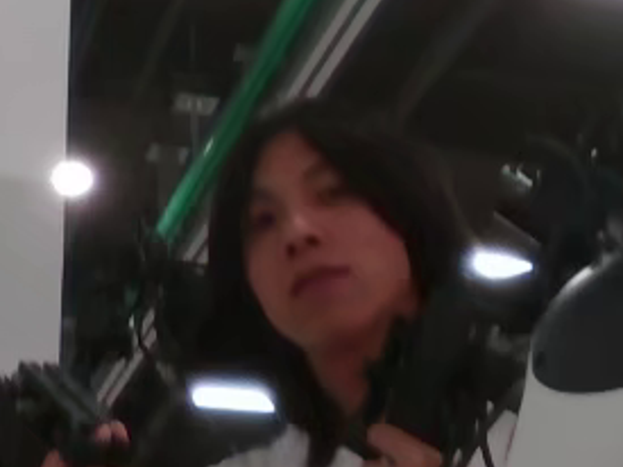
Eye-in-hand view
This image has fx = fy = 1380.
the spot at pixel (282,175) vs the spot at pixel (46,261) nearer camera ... spot at pixel (282,175)
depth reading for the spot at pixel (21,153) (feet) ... 6.6
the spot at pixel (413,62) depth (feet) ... 16.8
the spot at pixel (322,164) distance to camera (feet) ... 3.9
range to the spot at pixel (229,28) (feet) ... 15.5
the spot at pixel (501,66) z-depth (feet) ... 16.8
